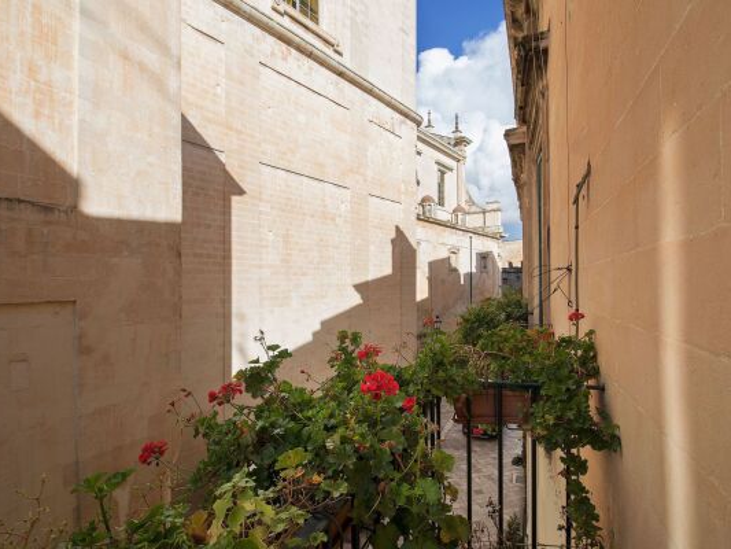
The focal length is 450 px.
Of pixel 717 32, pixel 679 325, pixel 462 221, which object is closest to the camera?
pixel 717 32

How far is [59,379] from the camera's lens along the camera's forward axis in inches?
170

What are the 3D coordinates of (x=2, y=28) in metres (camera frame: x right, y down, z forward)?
(-3.07, -2.09, 3.94)

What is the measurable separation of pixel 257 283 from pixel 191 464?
11.7 feet

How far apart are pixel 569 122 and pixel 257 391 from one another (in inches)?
133

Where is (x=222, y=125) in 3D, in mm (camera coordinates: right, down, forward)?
(-2731, -2860, 8797)

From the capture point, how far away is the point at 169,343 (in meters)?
5.53

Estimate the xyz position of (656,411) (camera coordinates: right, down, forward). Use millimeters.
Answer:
(1056, 495, 1609)

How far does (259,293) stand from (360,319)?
401cm

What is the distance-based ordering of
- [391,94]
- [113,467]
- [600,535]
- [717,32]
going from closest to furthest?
[717,32]
[600,535]
[113,467]
[391,94]

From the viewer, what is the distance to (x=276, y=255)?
9999 mm

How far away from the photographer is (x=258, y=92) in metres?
9.62

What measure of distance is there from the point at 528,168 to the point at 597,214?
7.98 m

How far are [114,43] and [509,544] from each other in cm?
585

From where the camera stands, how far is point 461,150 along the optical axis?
30.9m

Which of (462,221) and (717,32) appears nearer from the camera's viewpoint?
(717,32)

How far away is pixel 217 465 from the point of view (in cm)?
207

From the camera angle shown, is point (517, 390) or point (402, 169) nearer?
point (517, 390)

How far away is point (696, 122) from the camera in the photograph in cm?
124

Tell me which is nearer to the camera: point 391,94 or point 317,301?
point 317,301

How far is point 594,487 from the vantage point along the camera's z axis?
278 cm

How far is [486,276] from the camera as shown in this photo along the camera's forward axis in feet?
92.0

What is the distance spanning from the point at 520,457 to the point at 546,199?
14.9 ft
